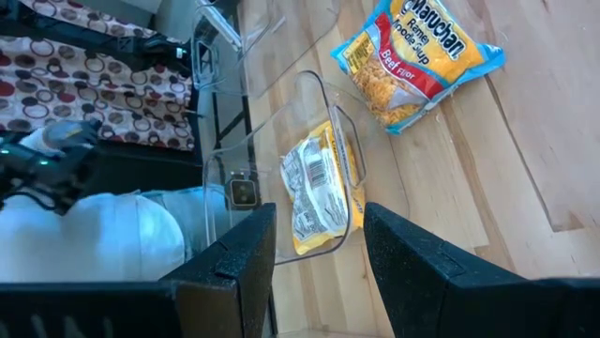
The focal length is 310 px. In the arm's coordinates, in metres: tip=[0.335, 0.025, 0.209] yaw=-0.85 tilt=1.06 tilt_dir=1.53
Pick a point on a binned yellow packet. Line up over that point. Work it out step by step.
Binned yellow packet: pixel (319, 188)
Going straight down, the gripper lands at: (524, 240)
Error right in the image ≈ -0.171 m
Error up in the image ≈ 0.063 m
Image right, in the arm's axes = (cos(yaw), sin(yaw)) = (cos(-0.85), sin(-0.85)) = (0.660, -0.751)
Image up, in the arm's axes = (-sin(yaw), cos(yaw)) = (0.751, 0.660)
Move = error right * image right + error up * image up = -0.171 * (0.660, -0.751) + 0.063 * (0.751, 0.660) = (-0.066, 0.170) m
Goal = tip + move = (0.335, 0.025) + (-0.066, 0.170) = (0.269, 0.195) m
Distance to move = sqrt((-0.066)^2 + 0.170^2) = 0.182 m
Already lined up (within 0.02 m)? 0.182 >= 0.02, so no
